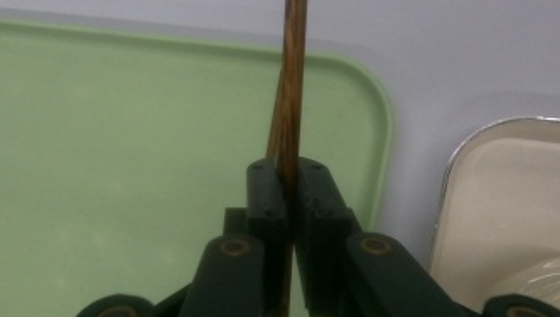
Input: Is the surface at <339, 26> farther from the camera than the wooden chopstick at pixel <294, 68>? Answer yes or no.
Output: Yes
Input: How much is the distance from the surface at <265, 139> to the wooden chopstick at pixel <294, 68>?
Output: 3.9 inches
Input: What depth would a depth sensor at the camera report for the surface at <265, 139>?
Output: 7.5 inches
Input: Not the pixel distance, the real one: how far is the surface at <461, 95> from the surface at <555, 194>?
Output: 2.3 inches
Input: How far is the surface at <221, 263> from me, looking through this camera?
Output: 2.6 inches
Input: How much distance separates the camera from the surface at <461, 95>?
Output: 6.9 inches
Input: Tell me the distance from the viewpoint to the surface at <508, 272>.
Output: 6.7 inches
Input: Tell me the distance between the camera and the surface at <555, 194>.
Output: 6.5 inches
